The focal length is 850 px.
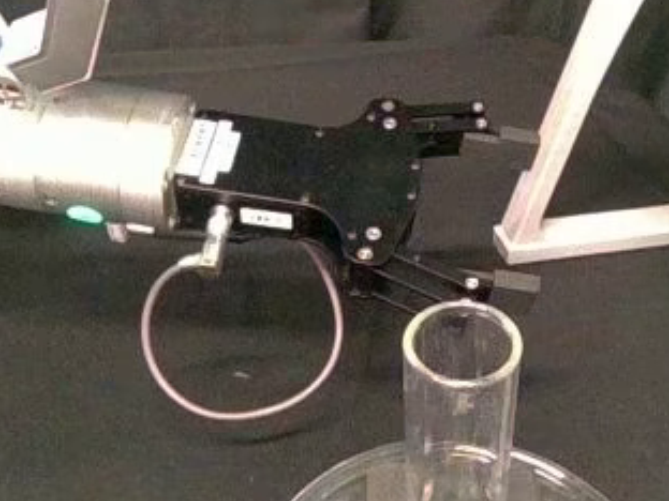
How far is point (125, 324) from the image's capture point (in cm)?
44.6

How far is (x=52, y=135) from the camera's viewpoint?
330 millimetres

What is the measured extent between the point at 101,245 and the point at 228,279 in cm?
8.4

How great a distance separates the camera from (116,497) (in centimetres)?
35.8

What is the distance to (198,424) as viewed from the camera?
38.9 cm

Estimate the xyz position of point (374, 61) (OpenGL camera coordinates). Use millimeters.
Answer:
(36, 169, -746)

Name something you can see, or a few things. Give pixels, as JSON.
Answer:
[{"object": "tube", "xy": [459, 435]}]

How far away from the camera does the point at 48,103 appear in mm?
330

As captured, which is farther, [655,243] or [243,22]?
[243,22]

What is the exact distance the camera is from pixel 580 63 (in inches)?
17.05

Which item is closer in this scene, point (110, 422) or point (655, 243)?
point (110, 422)

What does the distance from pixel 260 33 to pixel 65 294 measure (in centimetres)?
38.3

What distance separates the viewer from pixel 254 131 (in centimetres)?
35.4

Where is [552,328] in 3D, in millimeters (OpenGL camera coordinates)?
(117, -42, -448)

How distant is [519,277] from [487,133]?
78mm

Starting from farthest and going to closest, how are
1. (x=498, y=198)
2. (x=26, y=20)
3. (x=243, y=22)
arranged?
(x=243, y=22) > (x=498, y=198) > (x=26, y=20)

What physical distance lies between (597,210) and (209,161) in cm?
30.6

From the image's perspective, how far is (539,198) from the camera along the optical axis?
47.1 centimetres
